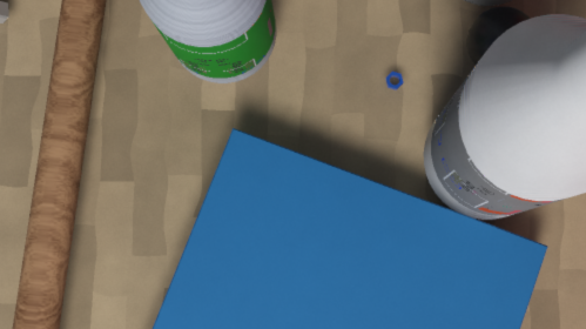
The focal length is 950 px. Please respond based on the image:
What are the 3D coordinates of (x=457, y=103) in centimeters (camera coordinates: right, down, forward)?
(7.5, -2.8, 42.8)

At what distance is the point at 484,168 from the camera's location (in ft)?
1.328

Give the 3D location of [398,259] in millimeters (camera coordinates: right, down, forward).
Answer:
(60, 54, 534)

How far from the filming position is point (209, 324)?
0.533 metres

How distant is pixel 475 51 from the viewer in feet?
1.786

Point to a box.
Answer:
(332, 302)

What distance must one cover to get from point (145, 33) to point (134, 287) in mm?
152

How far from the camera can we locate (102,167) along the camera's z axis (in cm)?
57.3

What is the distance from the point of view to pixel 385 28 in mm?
578

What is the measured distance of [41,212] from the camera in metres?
0.546

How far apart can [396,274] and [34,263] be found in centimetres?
20.1

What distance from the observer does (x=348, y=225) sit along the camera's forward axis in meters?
0.537

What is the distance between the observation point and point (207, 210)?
540 millimetres
